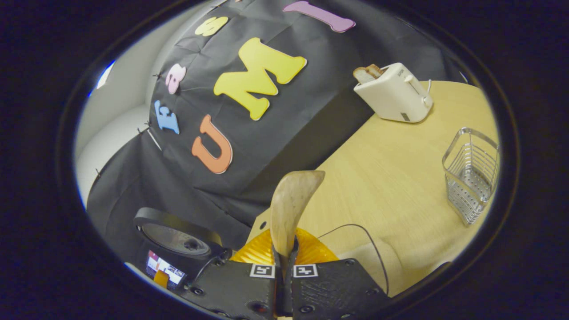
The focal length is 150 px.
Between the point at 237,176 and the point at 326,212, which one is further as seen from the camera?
the point at 237,176

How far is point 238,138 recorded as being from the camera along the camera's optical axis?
2.203 feet

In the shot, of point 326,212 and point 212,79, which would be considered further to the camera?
point 212,79

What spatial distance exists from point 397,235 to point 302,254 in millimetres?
219

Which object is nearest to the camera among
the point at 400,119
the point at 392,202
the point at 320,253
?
the point at 320,253

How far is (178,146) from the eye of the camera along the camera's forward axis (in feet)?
2.635

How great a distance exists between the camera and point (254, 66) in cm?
43.5

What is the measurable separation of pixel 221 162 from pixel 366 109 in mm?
791

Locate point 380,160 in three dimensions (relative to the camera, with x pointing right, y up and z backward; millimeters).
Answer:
(272, 39, -344)

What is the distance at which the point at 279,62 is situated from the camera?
408 millimetres

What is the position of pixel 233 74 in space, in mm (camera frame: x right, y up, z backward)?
(-216, 485, -469)

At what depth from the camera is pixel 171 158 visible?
2.818 feet

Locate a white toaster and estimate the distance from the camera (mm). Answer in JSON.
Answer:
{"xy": [393, 94], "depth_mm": 228}

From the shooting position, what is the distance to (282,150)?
2.143ft

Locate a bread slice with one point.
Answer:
[367,73]

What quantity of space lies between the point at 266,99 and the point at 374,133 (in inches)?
17.32

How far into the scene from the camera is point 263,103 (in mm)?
539

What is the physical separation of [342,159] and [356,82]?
35.5cm

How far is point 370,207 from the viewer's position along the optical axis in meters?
0.286
